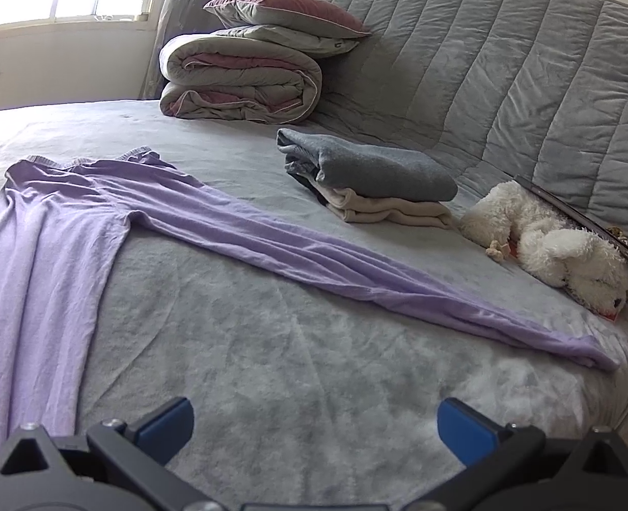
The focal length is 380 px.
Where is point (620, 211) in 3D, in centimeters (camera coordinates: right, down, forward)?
(55.3, -10.4, 52.5)

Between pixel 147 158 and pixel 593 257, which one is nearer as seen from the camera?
pixel 593 257

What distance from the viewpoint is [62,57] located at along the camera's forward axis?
181.4 centimetres

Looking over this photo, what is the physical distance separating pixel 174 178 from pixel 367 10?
3.808ft

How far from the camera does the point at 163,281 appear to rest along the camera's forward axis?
0.865ft

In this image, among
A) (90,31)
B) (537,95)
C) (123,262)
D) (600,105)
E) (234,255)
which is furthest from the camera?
(90,31)

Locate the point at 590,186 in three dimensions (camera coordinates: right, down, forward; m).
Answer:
(0.520, -0.152, 0.577)

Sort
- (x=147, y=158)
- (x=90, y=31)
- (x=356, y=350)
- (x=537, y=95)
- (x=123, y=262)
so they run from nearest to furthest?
(x=356, y=350)
(x=123, y=262)
(x=147, y=158)
(x=537, y=95)
(x=90, y=31)

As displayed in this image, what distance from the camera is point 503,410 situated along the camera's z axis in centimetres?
21.1

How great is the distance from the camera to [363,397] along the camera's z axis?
0.668 ft

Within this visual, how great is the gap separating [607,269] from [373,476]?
1.452 ft

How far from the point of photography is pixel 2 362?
151 millimetres

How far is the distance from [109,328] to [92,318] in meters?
0.013

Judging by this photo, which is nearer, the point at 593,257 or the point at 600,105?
the point at 593,257

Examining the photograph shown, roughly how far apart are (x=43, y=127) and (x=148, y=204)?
68.0cm

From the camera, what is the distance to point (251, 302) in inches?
10.44

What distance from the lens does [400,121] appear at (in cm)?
100.2

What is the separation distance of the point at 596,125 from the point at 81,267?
841 mm

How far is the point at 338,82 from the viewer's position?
48.49 inches

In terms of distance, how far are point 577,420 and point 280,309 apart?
0.243m

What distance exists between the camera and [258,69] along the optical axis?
3.555 feet

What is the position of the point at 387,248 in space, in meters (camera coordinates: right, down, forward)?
(0.081, -0.009, 0.417)

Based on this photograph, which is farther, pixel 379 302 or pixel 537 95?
pixel 537 95
